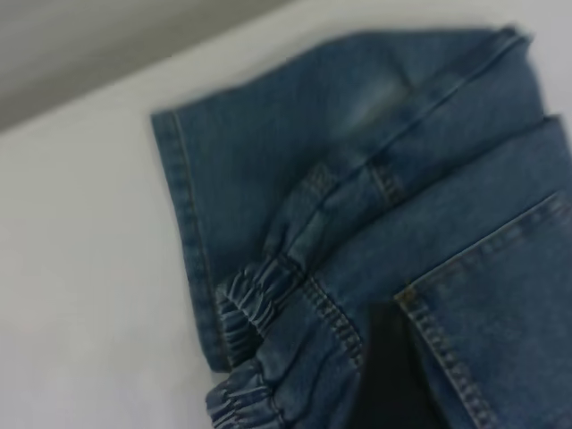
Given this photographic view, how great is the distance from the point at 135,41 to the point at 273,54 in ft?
0.329

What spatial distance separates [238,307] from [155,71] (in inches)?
6.83

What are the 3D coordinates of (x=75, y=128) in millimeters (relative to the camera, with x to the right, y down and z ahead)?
(-151, -65, 385)

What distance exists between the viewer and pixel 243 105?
38.1 centimetres

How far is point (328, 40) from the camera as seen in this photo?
38.2 cm

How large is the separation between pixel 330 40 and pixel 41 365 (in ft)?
0.984

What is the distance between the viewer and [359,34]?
38.0 centimetres

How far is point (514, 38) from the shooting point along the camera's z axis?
0.358m

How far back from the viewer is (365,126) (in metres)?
0.366

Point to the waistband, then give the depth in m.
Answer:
(251, 313), 0.361 m

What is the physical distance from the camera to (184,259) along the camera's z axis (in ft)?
1.236

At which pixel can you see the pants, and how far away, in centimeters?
(357,179), 35.5 centimeters

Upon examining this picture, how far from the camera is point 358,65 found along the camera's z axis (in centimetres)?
37.7

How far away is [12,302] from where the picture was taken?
0.382 meters

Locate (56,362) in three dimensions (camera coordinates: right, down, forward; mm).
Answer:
(-162, 97, 380)

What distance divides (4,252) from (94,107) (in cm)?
11.8
